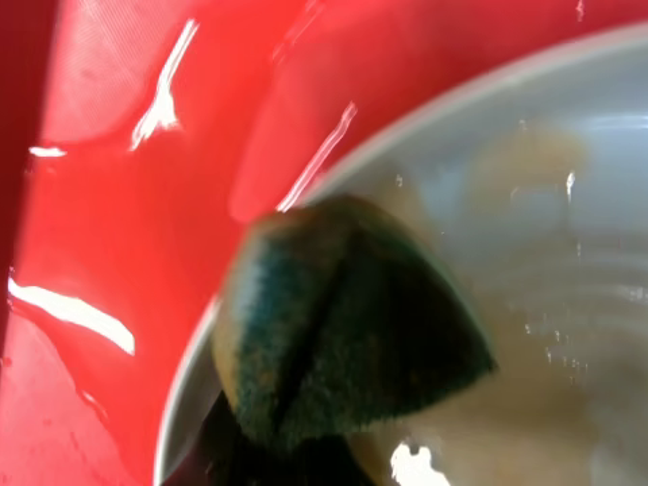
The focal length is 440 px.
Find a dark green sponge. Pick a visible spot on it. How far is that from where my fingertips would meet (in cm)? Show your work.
Where the fingertips would meet: pixel (269, 399), depth ≈ 9.5 cm
Dark green sponge: pixel (348, 339), depth ≈ 7.4 cm
Forward = object depth - fingertip depth = 7.4 - 9.5 = -2.1 cm
Right of the fingertips ≈ 1.4 cm
Down from the fingertips ≈ -1.8 cm
Straight-line distance = sqrt(forward^2 + right^2 + down^2) = sqrt((-2.1)^2 + 1.4^2 + (-1.8)^2) = 3.1 cm
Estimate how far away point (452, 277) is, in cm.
9.3
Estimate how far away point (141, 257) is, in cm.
9.7
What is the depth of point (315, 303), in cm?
7.4
